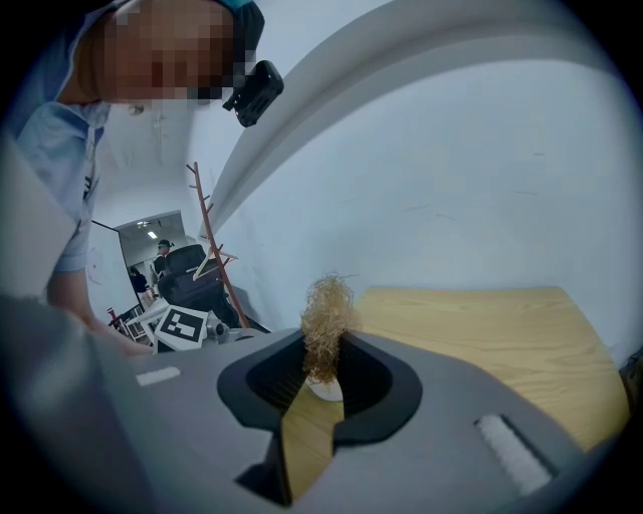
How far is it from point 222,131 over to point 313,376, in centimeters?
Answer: approx 105.6 centimeters
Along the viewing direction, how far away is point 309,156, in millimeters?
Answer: Somewhere near 499 millimeters.
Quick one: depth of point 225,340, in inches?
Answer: Looks like 7.2 inches.
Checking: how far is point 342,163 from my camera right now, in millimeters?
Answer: It's roughly 435 millimeters from the lens.
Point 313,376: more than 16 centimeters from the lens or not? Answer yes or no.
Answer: no
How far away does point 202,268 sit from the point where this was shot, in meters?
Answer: Roughly 0.777 meters.
